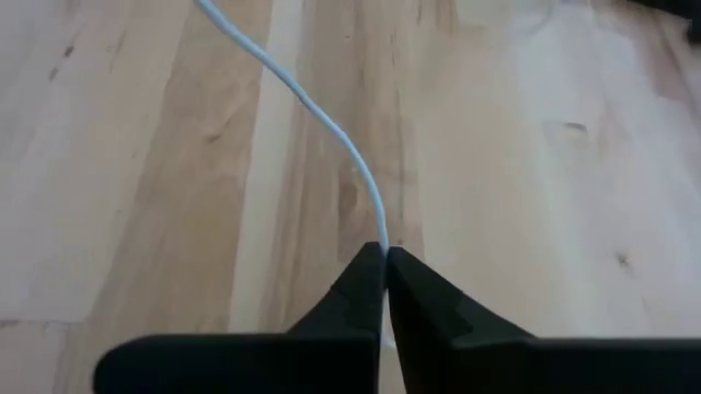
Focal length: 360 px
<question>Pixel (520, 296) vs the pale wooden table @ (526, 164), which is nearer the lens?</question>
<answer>pixel (520, 296)</answer>
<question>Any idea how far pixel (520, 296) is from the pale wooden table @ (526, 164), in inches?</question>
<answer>3.2 in</answer>
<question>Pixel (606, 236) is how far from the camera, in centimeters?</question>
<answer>20.9 cm</answer>
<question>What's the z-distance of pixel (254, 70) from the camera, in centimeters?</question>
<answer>18.9 cm</answer>
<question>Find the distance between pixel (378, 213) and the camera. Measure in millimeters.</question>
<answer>170 mm</answer>
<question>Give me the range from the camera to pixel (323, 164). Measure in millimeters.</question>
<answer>178 mm</answer>
